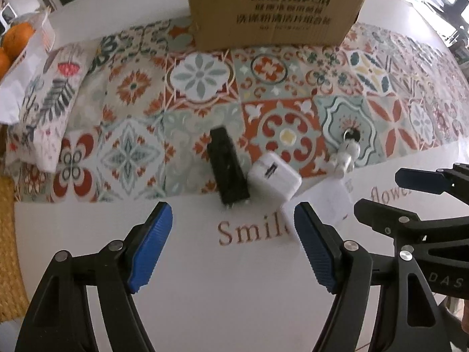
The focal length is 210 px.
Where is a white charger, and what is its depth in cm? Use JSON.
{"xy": [271, 175], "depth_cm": 17.1}
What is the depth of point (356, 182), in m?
0.21
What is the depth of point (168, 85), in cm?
24.6
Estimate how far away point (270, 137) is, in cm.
22.9
